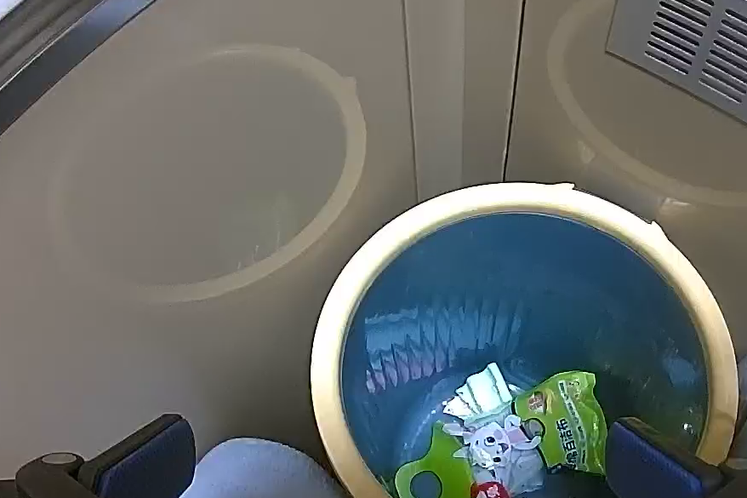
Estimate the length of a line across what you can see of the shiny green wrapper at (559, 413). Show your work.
Real span ≈ 9.4 cm
Opposite edges: (550, 376), (574, 470)
Span in pixels = sqrt((574 - 550)^2 + (470 - 376)^2) = 97 px
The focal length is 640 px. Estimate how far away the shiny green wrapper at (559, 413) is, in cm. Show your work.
Depth = focal length * real span / span in pixels = 640 * 9.4 / 97 = 62.0 cm
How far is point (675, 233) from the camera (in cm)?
47.0
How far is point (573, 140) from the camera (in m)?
0.464
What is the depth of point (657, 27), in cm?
33.8
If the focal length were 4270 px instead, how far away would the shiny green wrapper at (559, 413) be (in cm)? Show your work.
Depth = focal length * real span / span in pixels = 4270 * 9.4 / 97 = 413.8 cm
